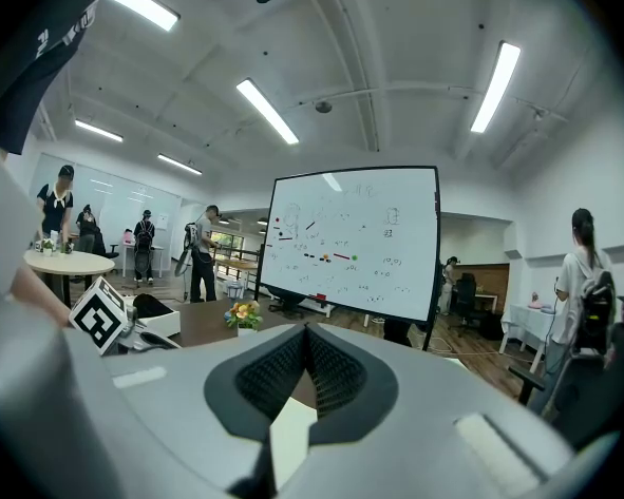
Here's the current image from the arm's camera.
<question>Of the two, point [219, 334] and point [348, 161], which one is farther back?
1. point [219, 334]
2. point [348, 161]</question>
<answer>2</answer>
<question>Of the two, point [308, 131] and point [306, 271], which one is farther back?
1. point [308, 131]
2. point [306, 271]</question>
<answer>1</answer>
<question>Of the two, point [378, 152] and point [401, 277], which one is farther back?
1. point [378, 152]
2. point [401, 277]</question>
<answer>1</answer>
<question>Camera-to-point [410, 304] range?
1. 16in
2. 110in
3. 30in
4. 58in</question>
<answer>3</answer>
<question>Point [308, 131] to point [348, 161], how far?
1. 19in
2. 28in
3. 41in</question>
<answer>3</answer>
